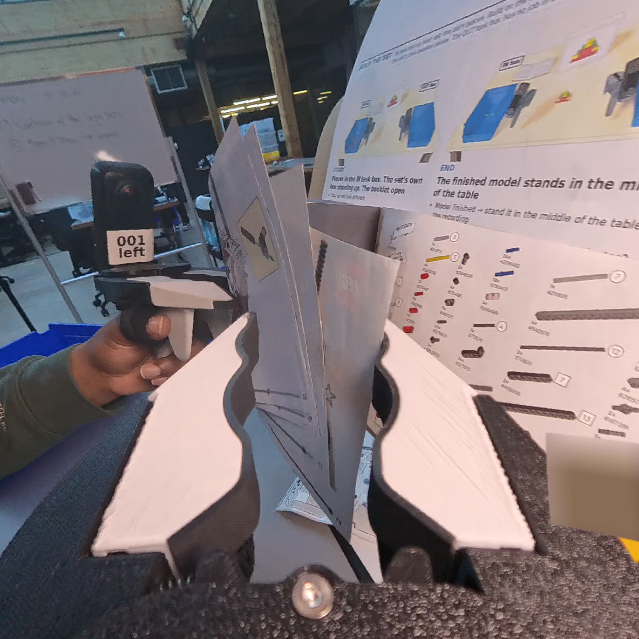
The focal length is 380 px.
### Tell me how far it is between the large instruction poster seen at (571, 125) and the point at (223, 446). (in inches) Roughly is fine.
7in

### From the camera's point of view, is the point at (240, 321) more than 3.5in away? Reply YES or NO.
YES

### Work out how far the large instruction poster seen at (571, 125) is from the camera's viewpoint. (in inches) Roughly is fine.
7in

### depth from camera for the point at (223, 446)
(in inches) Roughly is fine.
3in

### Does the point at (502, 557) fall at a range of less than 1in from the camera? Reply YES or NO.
NO

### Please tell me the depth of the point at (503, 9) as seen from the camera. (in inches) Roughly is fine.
8in

